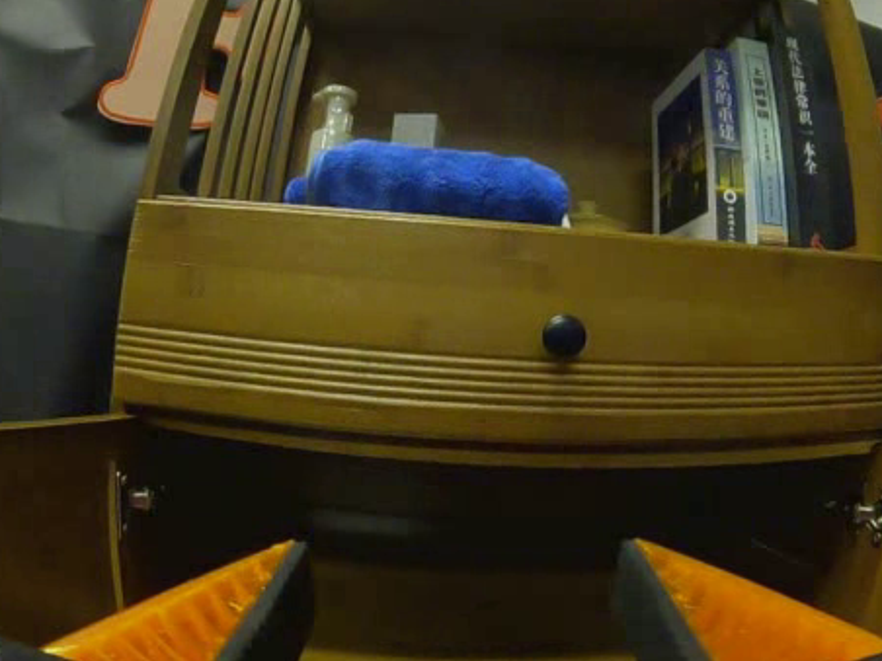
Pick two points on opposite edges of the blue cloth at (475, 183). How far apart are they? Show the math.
Real size ≈ 16.6 cm
Edge pixels: (316, 170), (569, 192)
Size in the image = √((569 - 316)² + (192 - 170)²) = 254 px
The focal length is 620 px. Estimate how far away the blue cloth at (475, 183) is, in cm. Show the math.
Distance = focal length × real size / size in the image = 620 × 16.6 / 254 = 40.5 cm
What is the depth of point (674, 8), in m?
0.657
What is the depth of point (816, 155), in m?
0.459
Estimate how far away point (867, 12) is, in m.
1.203
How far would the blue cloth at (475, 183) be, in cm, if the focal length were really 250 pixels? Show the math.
Distance = focal length × real size / size in the image = 250 × 16.6 / 254 = 16.3 cm
